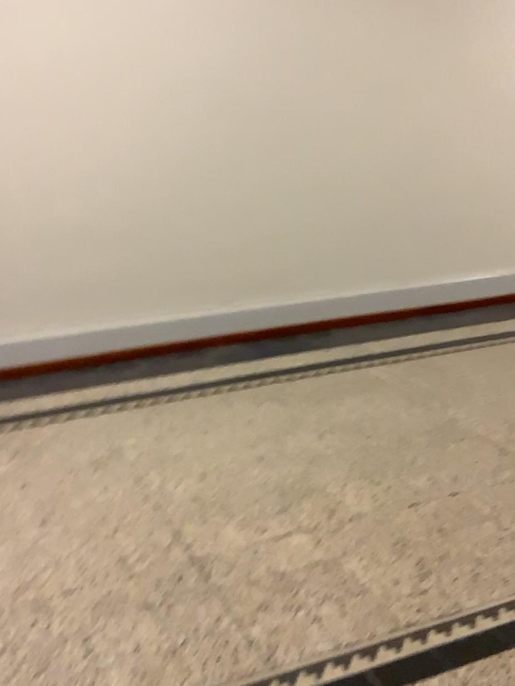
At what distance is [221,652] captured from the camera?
2.44 meters

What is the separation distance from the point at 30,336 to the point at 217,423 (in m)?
1.33

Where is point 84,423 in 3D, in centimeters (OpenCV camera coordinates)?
(-79, 37, 407)

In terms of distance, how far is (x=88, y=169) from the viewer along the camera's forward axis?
4.67m

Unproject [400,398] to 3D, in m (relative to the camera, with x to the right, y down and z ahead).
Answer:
(0.69, 0.27, 4.26)

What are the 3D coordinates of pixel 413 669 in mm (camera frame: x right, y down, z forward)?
(404, 844, 2338)

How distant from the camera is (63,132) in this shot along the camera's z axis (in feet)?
15.0

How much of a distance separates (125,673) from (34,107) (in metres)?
3.05

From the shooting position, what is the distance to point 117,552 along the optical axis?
2952 mm

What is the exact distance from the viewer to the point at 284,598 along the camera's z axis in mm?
2671

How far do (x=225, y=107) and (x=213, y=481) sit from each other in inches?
92.0

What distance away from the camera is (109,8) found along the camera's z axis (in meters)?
4.49

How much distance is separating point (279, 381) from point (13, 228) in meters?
1.59

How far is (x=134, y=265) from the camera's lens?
4907mm

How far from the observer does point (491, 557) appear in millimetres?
2850

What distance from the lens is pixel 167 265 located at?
16.3 feet

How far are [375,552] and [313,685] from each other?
2.24 feet
